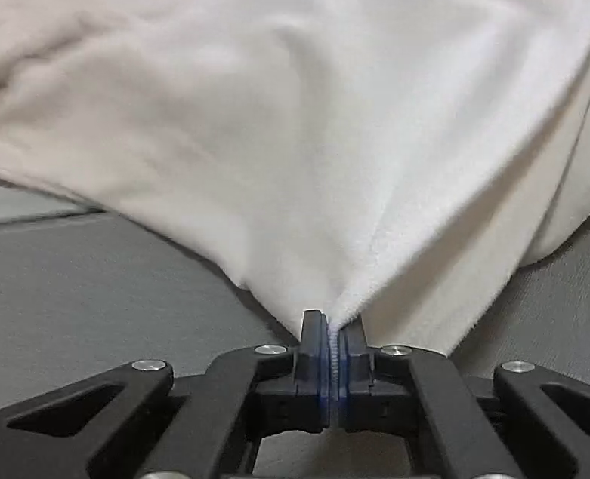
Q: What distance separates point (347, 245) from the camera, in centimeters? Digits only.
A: 20.8
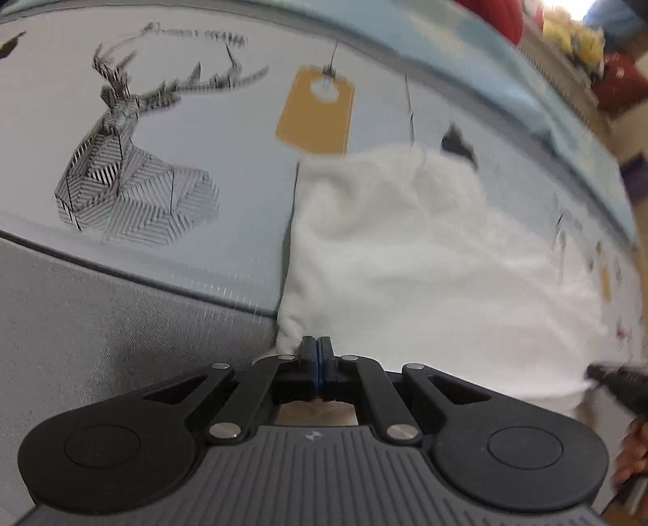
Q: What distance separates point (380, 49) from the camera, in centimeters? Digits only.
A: 32.3
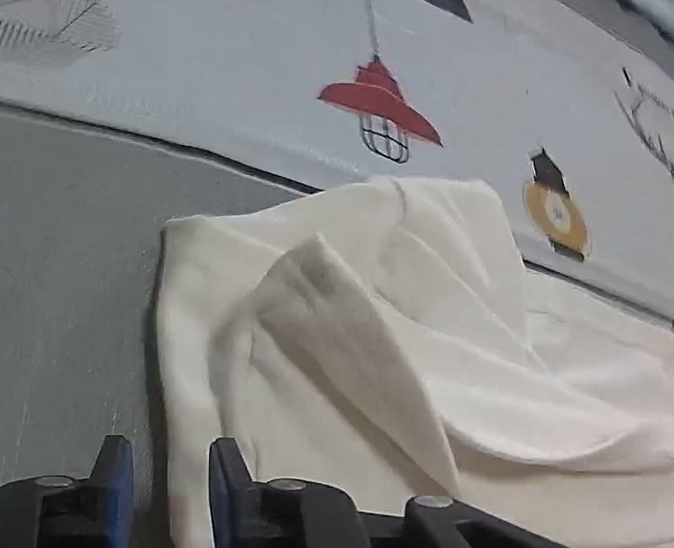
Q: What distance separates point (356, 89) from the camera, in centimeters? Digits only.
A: 37.7
